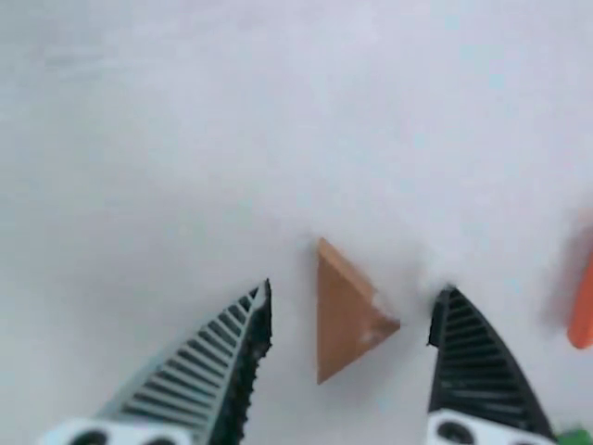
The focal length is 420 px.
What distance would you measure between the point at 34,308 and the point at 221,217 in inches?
3.49

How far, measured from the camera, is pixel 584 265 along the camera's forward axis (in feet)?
0.37

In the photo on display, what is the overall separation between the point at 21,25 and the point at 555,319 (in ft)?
0.58

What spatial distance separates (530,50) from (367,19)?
0.04m

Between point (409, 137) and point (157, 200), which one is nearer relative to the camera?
point (409, 137)

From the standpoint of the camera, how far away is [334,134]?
114 millimetres

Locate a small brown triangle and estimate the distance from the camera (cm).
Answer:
(347, 311), 12.7 cm

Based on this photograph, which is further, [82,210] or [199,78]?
[82,210]

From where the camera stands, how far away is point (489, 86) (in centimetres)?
10.2

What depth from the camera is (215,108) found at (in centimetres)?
11.9

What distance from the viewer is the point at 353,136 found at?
113mm

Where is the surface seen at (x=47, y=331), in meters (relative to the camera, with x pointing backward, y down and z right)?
(-0.162, 0.042, -0.096)

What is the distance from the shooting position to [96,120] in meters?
0.13

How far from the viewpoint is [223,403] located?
0.08 metres

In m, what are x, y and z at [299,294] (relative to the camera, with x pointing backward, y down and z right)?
(-0.133, 0.022, 0.001)

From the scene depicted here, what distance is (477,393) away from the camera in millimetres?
85

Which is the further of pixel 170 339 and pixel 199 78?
pixel 170 339

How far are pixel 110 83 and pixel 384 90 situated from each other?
0.08 m
